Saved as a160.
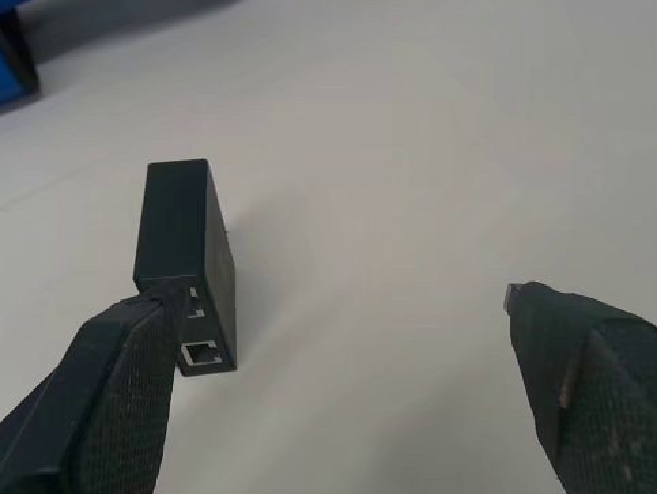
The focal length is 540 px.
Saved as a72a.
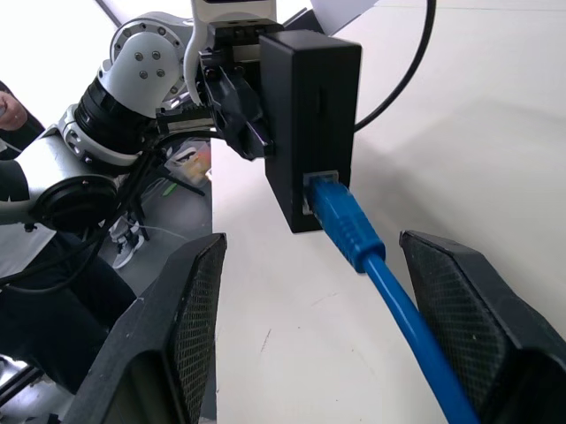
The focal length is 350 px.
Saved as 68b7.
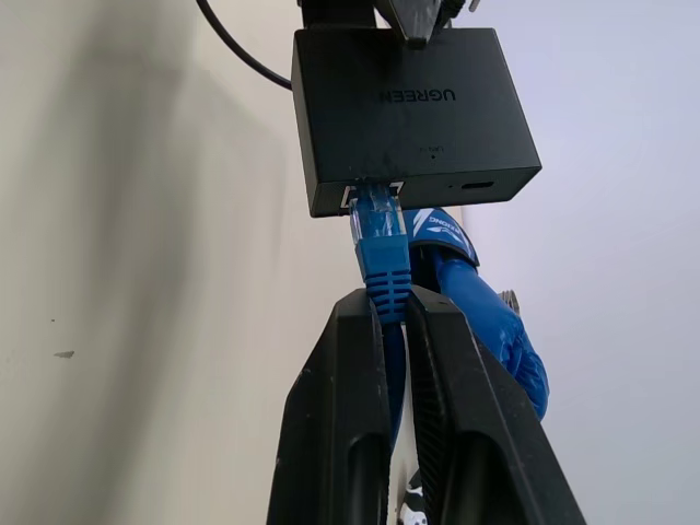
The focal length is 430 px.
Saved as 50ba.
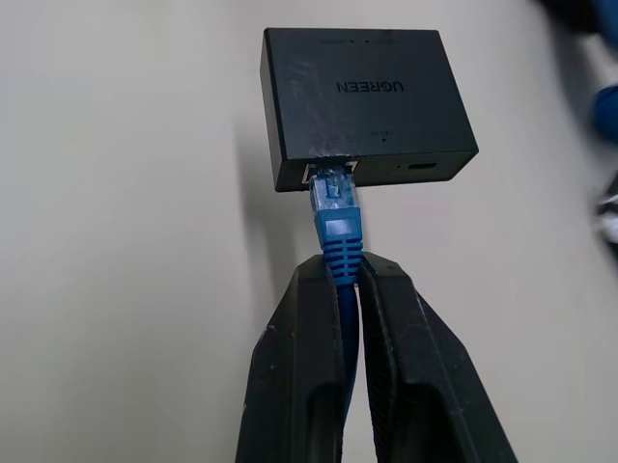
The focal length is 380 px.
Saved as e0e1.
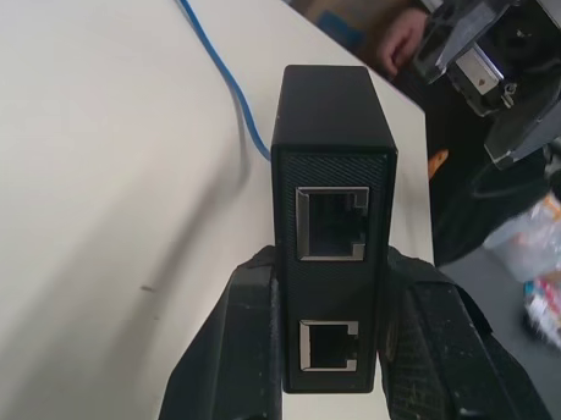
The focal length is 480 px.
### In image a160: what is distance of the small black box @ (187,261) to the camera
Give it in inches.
5.6 in.

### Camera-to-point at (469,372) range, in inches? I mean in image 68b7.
2.6 in.

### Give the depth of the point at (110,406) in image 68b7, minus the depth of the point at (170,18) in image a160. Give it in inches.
-7.2 in.

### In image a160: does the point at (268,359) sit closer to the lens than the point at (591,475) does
No.

